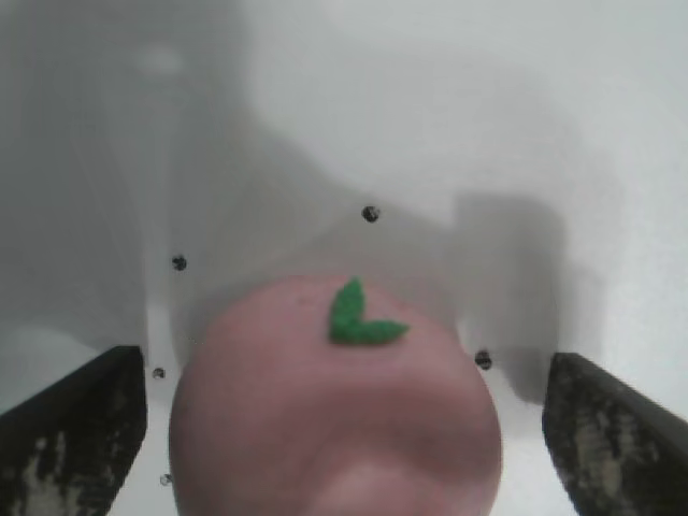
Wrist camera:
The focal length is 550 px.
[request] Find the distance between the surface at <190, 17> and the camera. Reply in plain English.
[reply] The distance from the camera to the surface at <190, 17> is 10.8 centimeters.
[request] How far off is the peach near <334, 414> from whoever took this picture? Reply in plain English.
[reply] The camera sees the peach near <334, 414> at a depth of 9.2 centimeters.
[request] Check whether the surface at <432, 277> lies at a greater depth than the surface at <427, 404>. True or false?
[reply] True.
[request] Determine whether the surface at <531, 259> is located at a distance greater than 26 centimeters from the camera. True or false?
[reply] False.
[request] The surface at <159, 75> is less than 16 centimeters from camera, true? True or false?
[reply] True.
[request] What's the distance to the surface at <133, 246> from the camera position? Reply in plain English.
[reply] The surface at <133, 246> has a depth from the camera of 11.7 centimeters.
